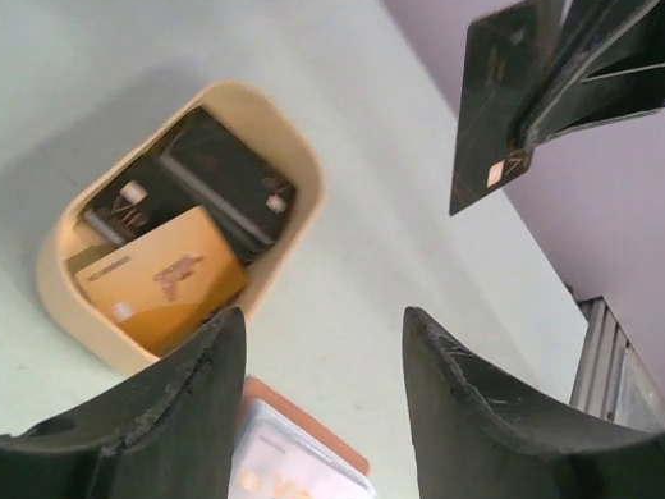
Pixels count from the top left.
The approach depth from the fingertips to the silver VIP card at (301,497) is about 6mm.
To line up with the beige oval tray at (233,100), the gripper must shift left.
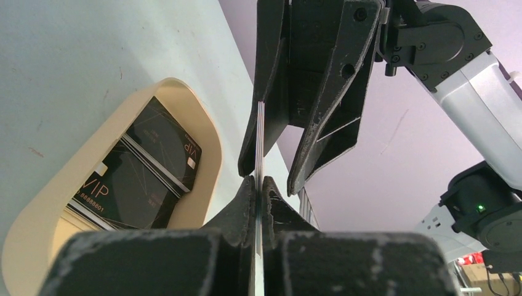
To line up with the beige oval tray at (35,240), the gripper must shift left.
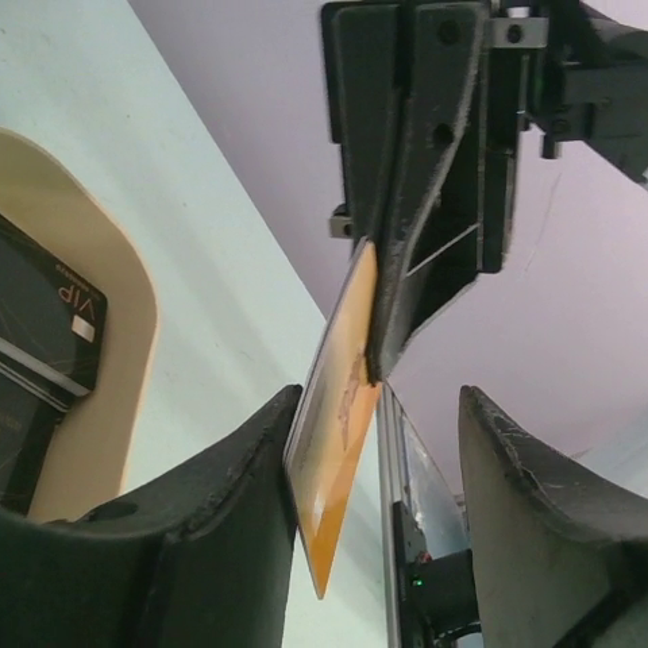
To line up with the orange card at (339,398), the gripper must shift left.
